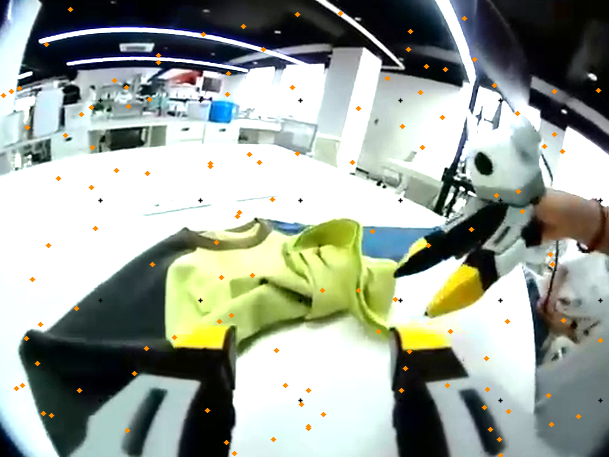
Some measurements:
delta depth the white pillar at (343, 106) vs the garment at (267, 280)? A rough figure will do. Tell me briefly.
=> 3.7 metres farther.
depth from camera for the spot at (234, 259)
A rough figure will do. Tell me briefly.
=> Close to 0.3 metres.
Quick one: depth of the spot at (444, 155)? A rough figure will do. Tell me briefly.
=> 4.0 metres, roughly.
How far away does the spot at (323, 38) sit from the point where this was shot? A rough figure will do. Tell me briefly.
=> Approximately 3.6 metres.
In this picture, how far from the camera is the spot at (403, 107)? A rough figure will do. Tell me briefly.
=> Roughly 4.3 metres.
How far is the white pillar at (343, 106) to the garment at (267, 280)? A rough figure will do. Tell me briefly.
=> About 4.5 metres.
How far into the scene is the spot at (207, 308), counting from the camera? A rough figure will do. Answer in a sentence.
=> The depth is 0.2 metres.
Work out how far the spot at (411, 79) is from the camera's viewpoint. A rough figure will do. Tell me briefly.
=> Somewhere near 4.0 metres.
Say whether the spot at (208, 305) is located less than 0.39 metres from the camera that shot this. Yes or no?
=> Yes
